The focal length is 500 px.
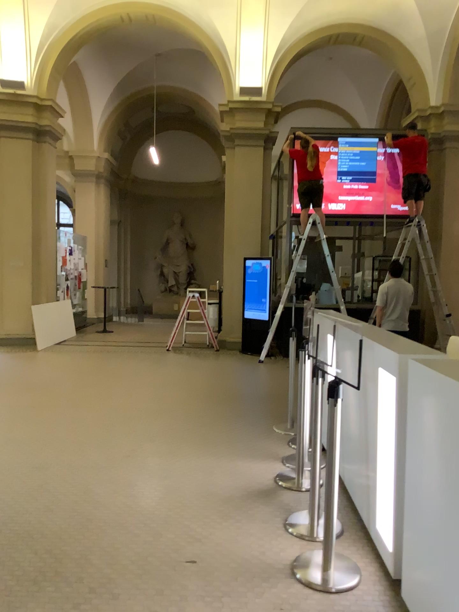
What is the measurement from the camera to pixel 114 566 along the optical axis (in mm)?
2570

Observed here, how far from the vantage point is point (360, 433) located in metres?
3.03

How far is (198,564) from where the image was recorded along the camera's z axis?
2.61 m

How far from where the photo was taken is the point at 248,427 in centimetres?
486

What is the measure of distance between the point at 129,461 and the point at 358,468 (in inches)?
71.8

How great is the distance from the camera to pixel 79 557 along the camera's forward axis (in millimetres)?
2646

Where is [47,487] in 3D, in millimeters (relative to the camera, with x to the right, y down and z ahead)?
(-1258, 1264, 3475)

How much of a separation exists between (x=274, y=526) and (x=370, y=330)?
131cm

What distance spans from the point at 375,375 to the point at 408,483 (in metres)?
0.68

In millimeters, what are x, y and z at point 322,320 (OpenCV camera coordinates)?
(549, 96, 3002)

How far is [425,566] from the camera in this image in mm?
2004

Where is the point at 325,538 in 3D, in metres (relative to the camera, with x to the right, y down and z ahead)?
(0.46, 1.14, 2.47)

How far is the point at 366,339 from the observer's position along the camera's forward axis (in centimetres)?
282

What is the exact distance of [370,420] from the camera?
2.82 metres

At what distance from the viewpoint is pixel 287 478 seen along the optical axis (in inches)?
139
